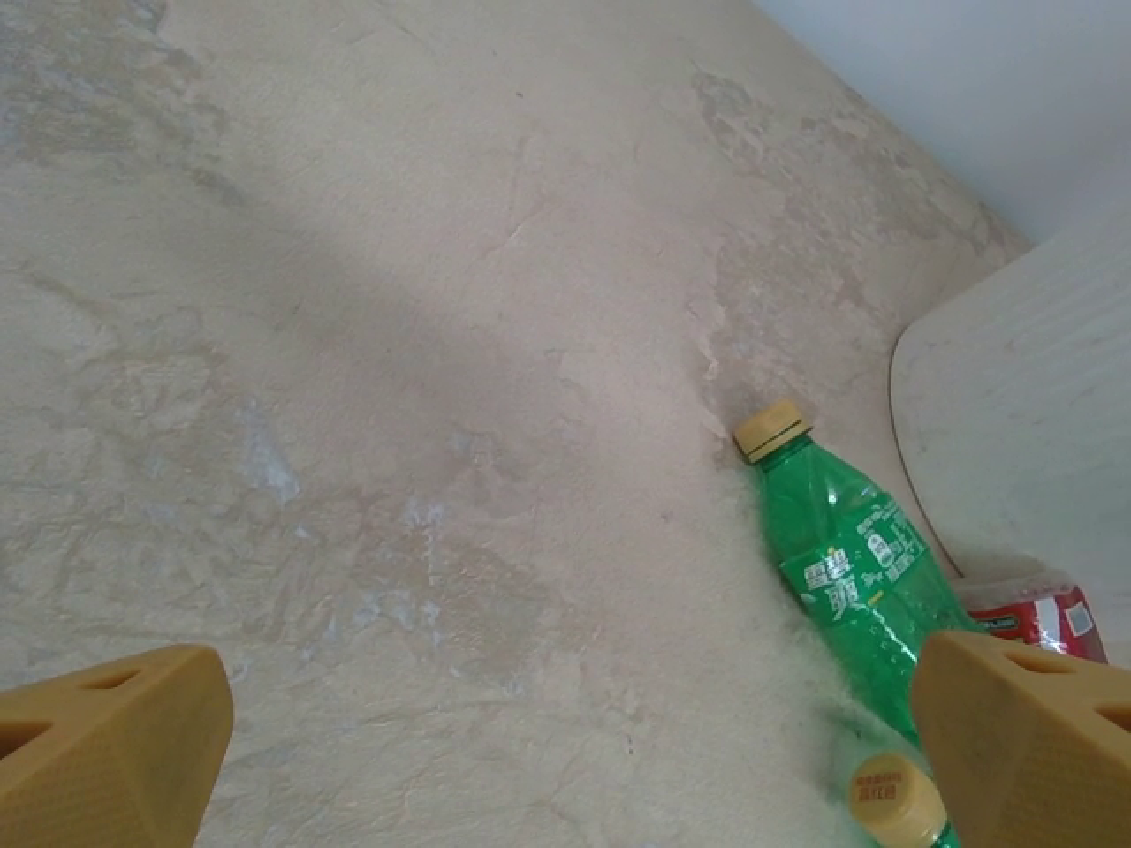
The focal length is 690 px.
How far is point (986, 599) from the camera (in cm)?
31.7
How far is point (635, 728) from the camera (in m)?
0.243
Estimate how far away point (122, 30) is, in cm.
24.1
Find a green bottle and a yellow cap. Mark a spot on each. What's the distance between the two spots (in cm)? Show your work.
Green bottle: at (870, 583), depth ≈ 27.7 cm
Yellow cap: at (780, 423), depth ≈ 30.5 cm
Gap across the image ≈ 7.1 cm
Depth gap = 30.5 - 27.7 = 2.8 cm
Distance = sqrt(gap across the image^2 + depth gap^2) = sqrt(7.1^2 + 2.8^2) = 7.6 cm
